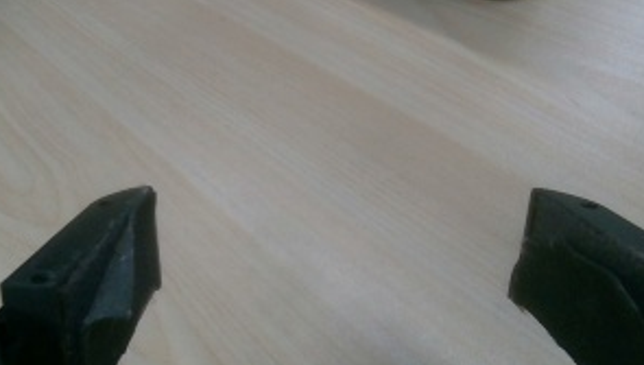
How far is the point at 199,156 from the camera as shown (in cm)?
19.2

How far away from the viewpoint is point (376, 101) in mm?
204

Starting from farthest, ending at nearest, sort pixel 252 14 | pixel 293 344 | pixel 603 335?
pixel 252 14 > pixel 293 344 > pixel 603 335

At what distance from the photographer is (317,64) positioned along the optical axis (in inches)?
8.67

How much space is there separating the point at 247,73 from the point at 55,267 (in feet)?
0.55

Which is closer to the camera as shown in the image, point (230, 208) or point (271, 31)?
point (230, 208)

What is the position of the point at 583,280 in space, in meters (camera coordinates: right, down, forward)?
(0.044, 0.016, 0.082)

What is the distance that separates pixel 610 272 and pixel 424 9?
7.50 inches

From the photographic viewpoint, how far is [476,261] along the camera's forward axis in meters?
0.16

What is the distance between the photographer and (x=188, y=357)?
0.14m

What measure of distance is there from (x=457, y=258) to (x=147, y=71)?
167 mm

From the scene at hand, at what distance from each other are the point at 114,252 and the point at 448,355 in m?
0.10

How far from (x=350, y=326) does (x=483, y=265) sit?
4.8 cm

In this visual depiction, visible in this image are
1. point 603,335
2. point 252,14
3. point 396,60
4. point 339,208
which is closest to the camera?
point 603,335

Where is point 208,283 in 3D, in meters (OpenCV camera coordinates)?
(-0.039, 0.034, 0.159)

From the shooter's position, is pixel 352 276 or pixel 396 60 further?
pixel 396 60

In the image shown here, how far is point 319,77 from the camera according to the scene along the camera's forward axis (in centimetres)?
21.5

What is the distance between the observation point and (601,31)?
220 millimetres

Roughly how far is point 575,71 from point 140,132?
0.19m

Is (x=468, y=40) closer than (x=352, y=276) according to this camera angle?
No

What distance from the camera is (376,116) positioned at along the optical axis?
0.652 feet

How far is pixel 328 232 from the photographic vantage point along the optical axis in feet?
0.55

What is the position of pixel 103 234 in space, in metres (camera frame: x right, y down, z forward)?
(-0.036, 0.009, 0.075)
